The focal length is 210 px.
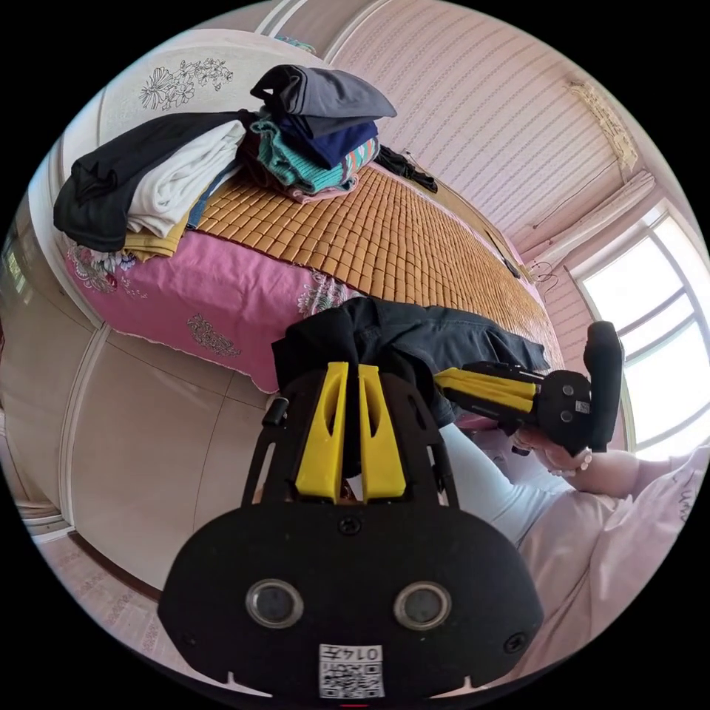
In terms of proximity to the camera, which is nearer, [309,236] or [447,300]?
[309,236]

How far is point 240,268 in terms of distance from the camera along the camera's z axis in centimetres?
28.3

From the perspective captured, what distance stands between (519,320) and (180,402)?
56.18 inches

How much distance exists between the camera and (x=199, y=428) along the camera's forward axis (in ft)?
1.885

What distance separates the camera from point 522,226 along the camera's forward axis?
63.56 inches

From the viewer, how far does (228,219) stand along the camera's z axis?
0.296 meters

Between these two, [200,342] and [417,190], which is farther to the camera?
[417,190]

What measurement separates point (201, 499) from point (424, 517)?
82.4 centimetres

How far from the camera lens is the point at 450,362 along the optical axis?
0.397m

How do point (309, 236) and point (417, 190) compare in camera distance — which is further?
point (417, 190)

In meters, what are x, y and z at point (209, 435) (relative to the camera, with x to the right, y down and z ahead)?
(-0.512, 0.257, 0.584)

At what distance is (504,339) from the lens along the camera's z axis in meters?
0.546

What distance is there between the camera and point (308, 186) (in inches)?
12.83

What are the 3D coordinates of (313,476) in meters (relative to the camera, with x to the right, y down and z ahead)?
(-0.015, 0.039, 0.063)

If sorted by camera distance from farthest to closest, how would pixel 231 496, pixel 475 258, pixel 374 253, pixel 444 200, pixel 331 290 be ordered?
pixel 444 200 > pixel 475 258 > pixel 231 496 > pixel 374 253 > pixel 331 290

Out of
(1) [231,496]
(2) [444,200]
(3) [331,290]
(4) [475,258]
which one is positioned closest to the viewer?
(3) [331,290]

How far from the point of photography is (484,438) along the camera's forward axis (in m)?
0.651

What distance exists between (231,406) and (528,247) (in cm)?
316.3

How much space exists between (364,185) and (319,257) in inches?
20.42

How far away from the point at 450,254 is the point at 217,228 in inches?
27.63

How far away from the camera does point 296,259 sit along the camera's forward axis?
32.7 centimetres

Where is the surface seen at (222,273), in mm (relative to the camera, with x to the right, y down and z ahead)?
(-213, -138, 268)

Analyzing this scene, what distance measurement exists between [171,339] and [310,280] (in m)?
0.416
